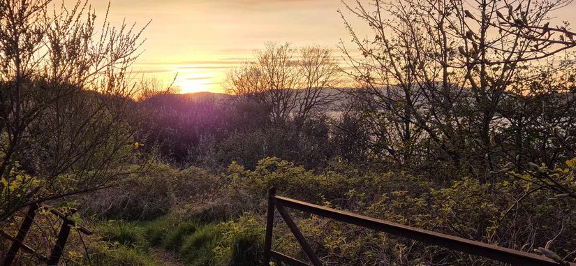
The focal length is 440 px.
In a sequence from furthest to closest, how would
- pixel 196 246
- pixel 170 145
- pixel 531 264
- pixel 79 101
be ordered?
pixel 170 145, pixel 196 246, pixel 79 101, pixel 531 264

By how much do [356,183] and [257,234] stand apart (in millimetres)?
2125

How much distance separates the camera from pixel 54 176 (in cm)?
373

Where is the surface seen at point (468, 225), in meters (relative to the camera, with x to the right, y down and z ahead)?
(1.71, 0.90, 4.44)

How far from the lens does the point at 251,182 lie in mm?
7967

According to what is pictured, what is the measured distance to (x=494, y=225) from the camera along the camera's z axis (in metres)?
4.25

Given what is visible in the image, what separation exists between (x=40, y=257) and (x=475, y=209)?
13.6 feet

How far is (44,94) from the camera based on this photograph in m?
3.40

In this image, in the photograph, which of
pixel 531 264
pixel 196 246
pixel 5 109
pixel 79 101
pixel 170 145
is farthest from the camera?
pixel 170 145

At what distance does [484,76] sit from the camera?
619 cm

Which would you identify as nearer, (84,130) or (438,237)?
(438,237)

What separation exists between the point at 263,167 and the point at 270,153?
14.2ft

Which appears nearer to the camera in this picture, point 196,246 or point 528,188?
point 528,188

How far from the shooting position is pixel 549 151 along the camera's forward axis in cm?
605

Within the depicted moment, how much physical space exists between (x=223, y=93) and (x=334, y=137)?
7944 mm

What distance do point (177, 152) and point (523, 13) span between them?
14550 mm

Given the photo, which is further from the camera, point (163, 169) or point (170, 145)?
point (170, 145)

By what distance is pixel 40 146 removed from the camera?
388cm

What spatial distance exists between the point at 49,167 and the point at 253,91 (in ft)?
50.9

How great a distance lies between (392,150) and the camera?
7663mm

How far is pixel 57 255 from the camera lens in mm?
3834

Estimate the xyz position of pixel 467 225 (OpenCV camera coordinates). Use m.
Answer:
(1.70, 0.89, 4.44)

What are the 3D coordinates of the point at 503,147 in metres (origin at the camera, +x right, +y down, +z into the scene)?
(2.69, 0.20, 5.93)
